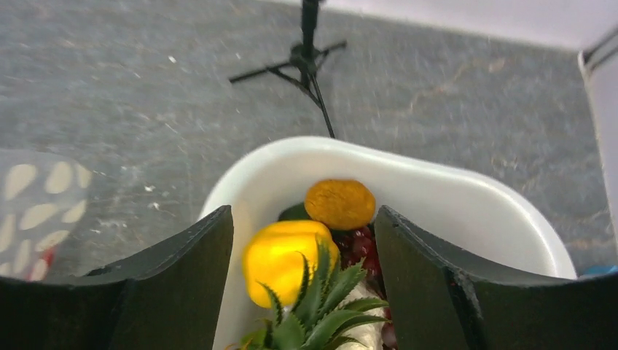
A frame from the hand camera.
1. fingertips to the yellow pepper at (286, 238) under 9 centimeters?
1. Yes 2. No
2
